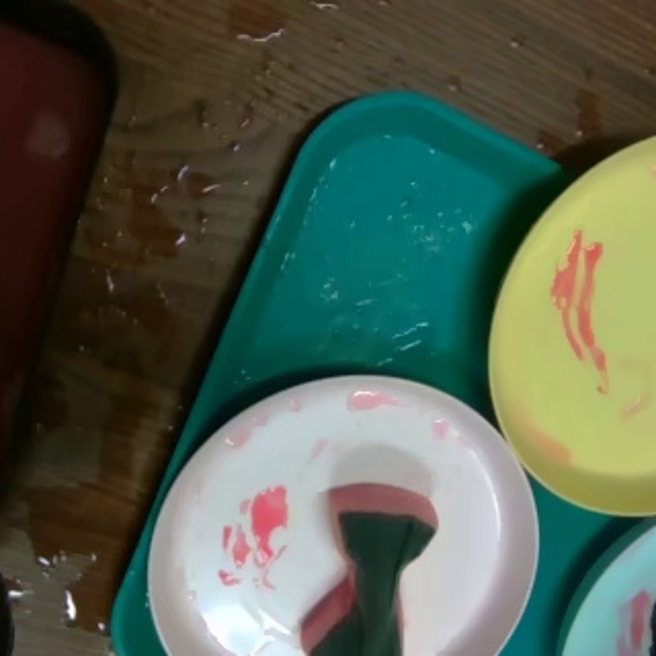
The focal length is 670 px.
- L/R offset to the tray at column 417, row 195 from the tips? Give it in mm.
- Right 37 mm
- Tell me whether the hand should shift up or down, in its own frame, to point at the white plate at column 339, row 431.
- Down
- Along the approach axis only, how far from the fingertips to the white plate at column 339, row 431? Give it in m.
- 0.196 m
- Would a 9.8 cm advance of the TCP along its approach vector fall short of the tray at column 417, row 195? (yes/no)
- Yes
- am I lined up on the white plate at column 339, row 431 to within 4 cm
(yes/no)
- No
